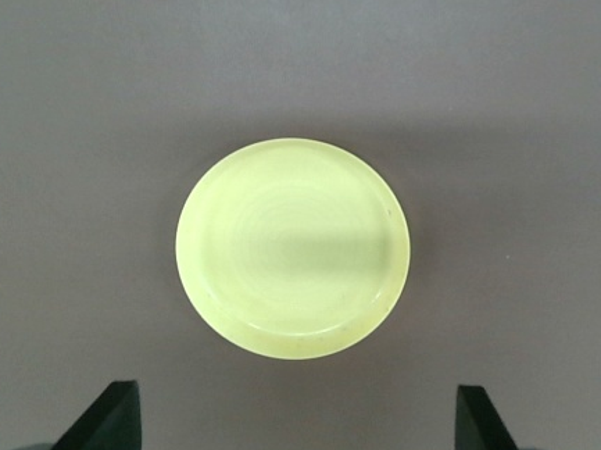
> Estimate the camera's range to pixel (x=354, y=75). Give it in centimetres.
about 40.3 cm
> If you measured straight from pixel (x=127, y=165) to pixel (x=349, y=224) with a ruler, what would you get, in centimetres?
about 18.3 cm
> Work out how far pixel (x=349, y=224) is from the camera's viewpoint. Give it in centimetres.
about 43.5 cm
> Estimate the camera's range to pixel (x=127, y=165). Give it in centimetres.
about 43.5 cm
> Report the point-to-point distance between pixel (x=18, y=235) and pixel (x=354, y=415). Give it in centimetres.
about 32.6 cm
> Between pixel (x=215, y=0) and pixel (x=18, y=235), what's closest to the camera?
pixel (x=215, y=0)
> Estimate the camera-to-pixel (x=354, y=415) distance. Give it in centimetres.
about 48.9 cm
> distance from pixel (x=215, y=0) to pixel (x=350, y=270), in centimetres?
about 23.4 cm
